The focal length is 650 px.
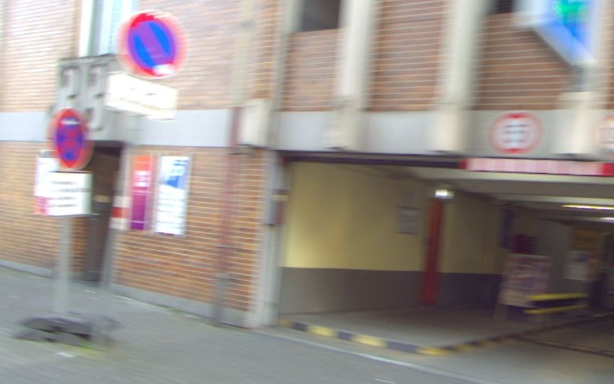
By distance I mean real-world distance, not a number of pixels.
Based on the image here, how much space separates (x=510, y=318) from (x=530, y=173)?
6018mm

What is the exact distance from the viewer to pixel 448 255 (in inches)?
491

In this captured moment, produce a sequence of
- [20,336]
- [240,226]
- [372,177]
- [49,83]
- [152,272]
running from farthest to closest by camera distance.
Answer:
[49,83] → [372,177] → [152,272] → [240,226] → [20,336]

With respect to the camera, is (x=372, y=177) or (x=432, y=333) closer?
(x=432, y=333)

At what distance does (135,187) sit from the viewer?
957 cm

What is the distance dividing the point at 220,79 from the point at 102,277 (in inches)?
166

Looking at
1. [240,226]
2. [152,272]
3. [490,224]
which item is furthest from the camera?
[490,224]

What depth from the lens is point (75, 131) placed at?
6913 mm

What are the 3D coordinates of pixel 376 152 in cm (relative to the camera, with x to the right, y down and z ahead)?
(77, -41, 718)

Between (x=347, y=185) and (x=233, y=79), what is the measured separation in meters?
2.28

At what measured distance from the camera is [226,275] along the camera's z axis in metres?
8.07

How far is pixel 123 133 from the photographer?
9.64 meters

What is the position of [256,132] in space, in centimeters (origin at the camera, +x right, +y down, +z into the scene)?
(-57, -66, 798)

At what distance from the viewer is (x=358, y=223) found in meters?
10.1

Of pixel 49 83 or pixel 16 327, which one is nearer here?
pixel 16 327

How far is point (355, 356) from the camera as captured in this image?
23.0ft

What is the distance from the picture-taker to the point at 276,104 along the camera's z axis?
26.9 ft

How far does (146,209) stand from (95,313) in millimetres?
1634

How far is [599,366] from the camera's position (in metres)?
7.43

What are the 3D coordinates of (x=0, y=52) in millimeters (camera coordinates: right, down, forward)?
(-5183, -2253, 12288)

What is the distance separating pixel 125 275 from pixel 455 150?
539 cm

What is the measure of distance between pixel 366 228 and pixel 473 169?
4.02 metres

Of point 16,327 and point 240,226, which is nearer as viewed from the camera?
point 16,327
